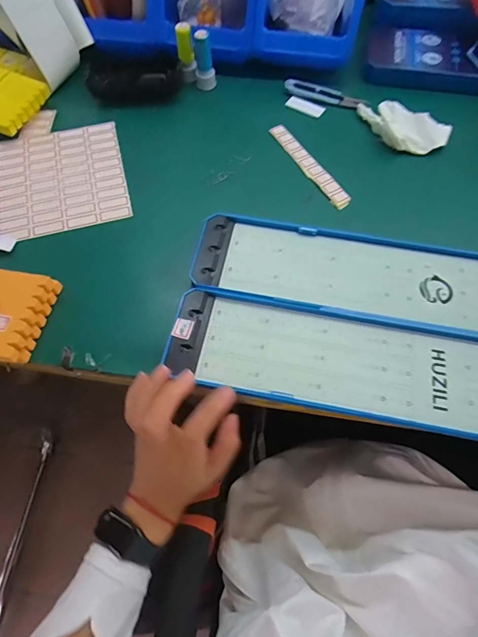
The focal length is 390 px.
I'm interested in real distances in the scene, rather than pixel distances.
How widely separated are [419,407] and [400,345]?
54mm

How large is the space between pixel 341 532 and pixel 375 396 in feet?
0.535

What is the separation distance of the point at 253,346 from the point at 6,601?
95.8 centimetres

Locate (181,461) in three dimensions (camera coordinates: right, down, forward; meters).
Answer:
(-0.045, 0.111, 0.303)

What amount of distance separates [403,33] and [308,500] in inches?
23.60

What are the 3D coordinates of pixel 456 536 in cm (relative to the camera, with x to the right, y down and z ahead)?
(18.9, 19.0, 34.0)

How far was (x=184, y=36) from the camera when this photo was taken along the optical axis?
0.469m

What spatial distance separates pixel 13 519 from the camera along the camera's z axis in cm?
109.9

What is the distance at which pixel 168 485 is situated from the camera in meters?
0.341

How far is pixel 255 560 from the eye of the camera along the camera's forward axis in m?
0.381

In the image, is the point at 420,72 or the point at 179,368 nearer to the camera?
the point at 179,368

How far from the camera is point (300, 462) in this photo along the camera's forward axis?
0.438 meters

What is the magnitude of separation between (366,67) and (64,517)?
1114mm

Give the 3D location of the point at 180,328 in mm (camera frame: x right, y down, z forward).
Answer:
(-50, 9, 337)

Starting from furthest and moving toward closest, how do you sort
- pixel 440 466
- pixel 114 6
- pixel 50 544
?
pixel 50 544
pixel 114 6
pixel 440 466

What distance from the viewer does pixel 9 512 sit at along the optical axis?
3.614 feet

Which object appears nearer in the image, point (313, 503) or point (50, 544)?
point (313, 503)

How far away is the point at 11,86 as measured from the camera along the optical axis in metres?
0.458

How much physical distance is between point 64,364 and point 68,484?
2.659 ft

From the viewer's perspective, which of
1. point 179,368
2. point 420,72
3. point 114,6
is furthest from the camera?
point 114,6

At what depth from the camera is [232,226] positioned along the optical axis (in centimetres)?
39.5

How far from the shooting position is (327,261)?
37.7 cm

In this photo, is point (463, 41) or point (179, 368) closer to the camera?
point (179, 368)
